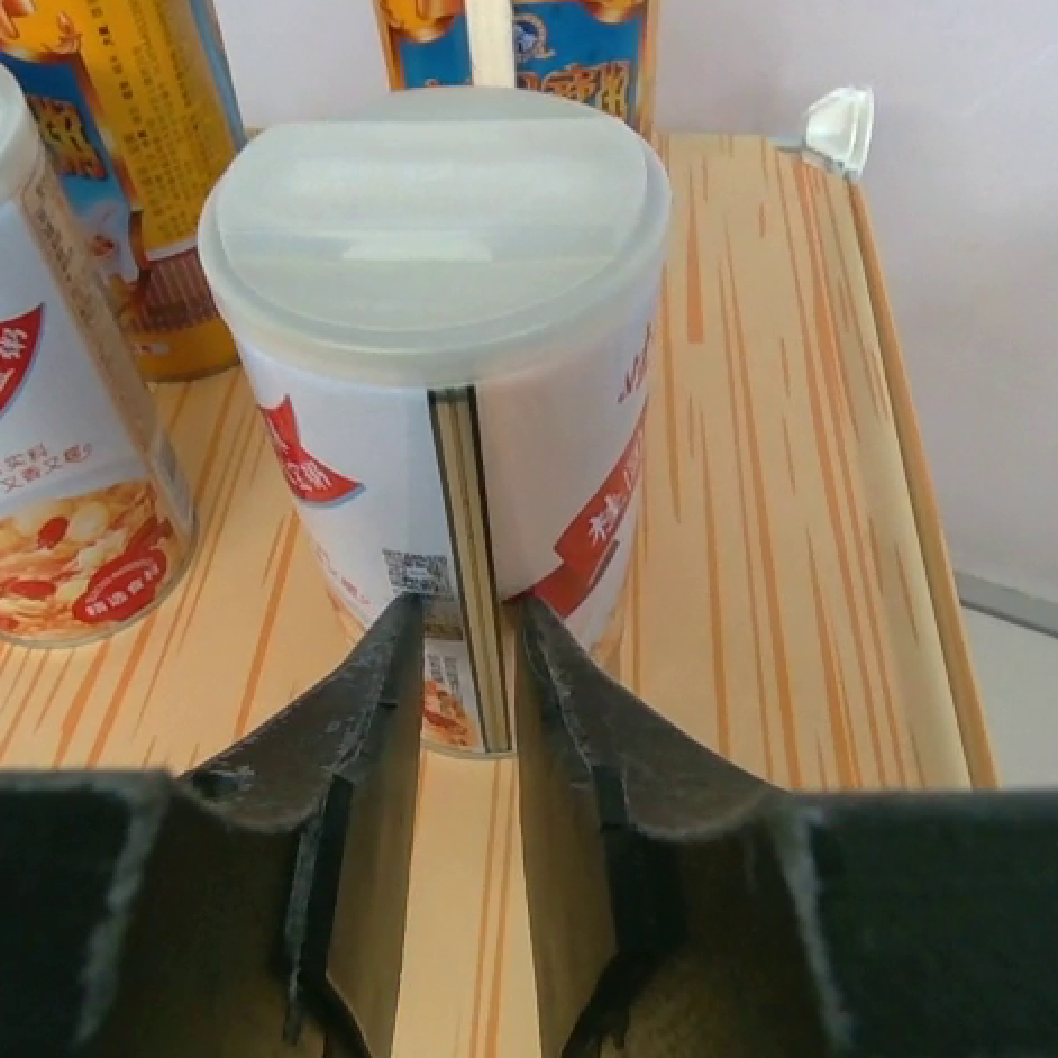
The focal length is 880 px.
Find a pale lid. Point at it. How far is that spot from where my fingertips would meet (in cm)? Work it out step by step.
Where the fingertips would meet: at (467, 618), depth ≈ 14.9 cm
Pale lid: at (430, 239), depth ≈ 11.5 cm
Ahead = object depth − fingertip depth = 11.5 − 14.9 = -3.4 cm
Right of the fingertips ≈ -0.4 cm
Down from the fingertips ≈ -5.3 cm
Distance = √(ahead² + right² + down²) = √((-3.4)² + (-0.4)² + (-5.3)²) = 6.3 cm
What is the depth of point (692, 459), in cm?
23.8
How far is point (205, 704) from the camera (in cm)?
20.7
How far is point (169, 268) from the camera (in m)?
0.238
